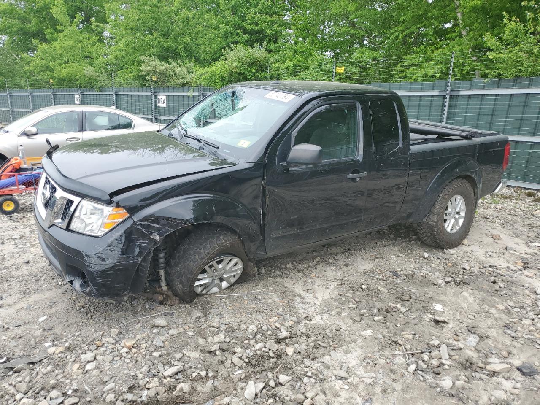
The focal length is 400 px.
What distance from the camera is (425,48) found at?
15.1 m

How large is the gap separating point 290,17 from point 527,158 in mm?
14895

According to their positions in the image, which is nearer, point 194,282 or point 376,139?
point 194,282

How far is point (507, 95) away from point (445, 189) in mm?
5048

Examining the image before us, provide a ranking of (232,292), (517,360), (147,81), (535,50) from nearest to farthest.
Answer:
(517,360)
(232,292)
(535,50)
(147,81)

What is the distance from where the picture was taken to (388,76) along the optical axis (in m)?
12.6

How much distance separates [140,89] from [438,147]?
14.3m

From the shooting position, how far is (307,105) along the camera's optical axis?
3.59 meters

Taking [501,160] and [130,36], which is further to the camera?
[130,36]

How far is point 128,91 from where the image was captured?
671 inches

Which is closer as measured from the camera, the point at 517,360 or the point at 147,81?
the point at 517,360

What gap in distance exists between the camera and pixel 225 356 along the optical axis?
290 cm

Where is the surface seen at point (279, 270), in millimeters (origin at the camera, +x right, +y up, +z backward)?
(96, -719, -4238)

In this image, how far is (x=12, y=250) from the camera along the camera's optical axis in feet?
14.8

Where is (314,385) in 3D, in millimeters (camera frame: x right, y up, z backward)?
(295, -1225, -2666)

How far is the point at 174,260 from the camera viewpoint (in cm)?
323

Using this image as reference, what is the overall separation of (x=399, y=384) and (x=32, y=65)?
113ft

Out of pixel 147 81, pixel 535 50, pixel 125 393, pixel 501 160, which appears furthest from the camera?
pixel 147 81

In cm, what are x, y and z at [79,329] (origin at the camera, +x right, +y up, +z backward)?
(-147, -98, -309)

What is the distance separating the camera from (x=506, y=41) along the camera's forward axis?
33.5 feet

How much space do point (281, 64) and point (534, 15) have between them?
781cm

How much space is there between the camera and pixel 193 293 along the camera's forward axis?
335 cm

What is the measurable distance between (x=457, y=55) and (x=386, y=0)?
718 centimetres
